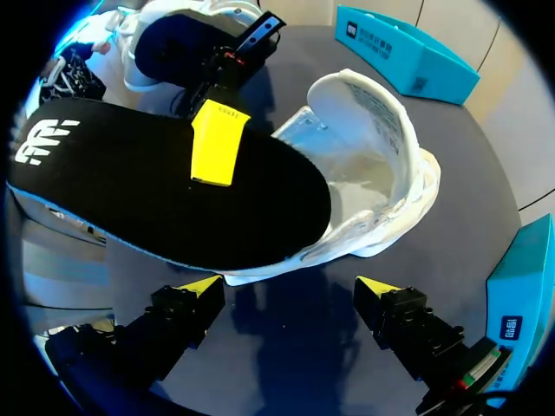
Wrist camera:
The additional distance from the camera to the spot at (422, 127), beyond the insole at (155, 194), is 7 inches.
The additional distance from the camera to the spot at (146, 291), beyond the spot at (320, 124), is 3 inches.
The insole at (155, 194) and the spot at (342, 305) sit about 8 inches from each other.
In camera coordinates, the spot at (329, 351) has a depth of 6 inches.
